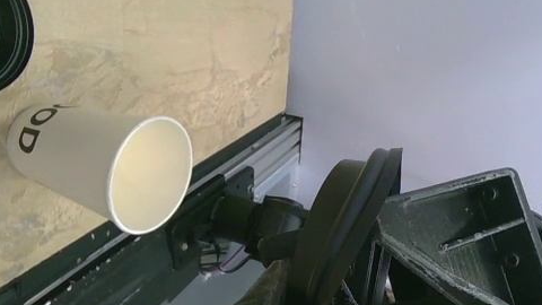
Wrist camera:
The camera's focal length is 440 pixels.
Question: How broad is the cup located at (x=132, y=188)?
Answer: Approximately 0.069 metres

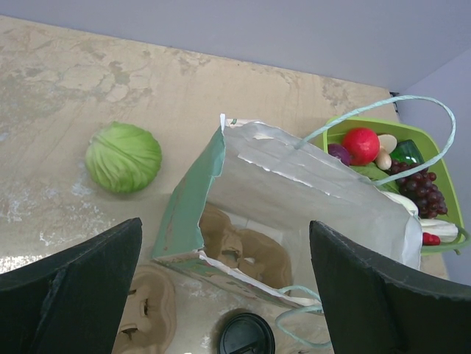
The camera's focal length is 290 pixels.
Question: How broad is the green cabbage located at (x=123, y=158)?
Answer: Approximately 0.093 metres

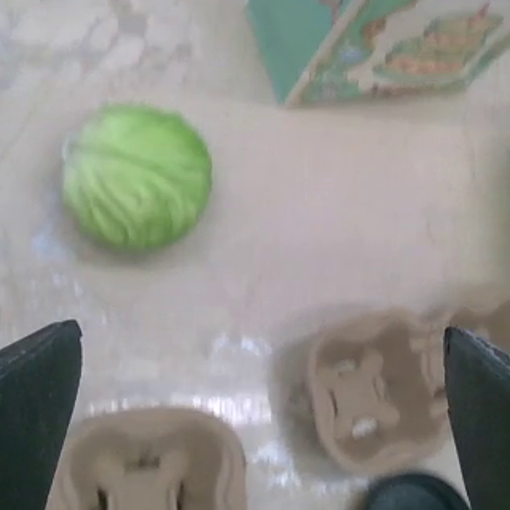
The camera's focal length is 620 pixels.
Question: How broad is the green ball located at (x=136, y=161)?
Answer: Approximately 0.092 metres

